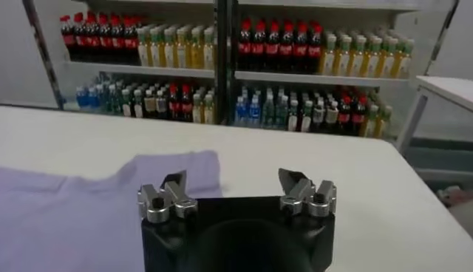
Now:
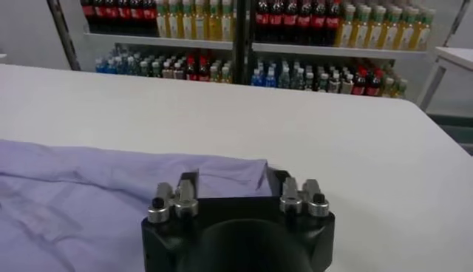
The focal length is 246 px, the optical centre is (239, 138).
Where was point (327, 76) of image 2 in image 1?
[311, 103]
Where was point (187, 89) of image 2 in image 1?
[150, 130]
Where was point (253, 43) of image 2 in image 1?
[235, 71]
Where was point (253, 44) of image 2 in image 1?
[236, 72]
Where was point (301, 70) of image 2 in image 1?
[286, 98]
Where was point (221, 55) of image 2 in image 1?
[205, 82]
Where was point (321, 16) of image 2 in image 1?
[303, 45]
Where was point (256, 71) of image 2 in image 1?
[239, 98]
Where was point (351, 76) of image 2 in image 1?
[336, 103]
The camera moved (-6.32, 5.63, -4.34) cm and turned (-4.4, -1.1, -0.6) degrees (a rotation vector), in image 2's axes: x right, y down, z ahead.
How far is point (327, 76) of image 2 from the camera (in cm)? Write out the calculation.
Same point in image 1: (311, 103)
Lens distortion: small
With the camera's turn undone = (311, 103) rotated by (4.4, 1.1, 0.6) degrees = (318, 84)
Parallax in x = 318 − 327 = -9 px, too small to triangulate
Depth by eye ≈ 135.9 cm
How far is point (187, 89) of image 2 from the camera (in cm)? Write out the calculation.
Same point in image 1: (150, 130)
Lens distortion: small
With the camera's turn undone = (150, 130) rotated by (4.4, 1.1, 0.6) degrees = (155, 110)
Parallax in x = 155 − 187 = -32 px
Pixels from centre = 155 − 239 = -84 px
Depth = (focal length × move right − pixels from centre × move ahead) / parallax = (246 × (-6.32) − (-84) × (-4.34)) / (-32) = (-1554.72 − 364.56) / (-32) = -1919.28 / (-32) = 60.0 cm
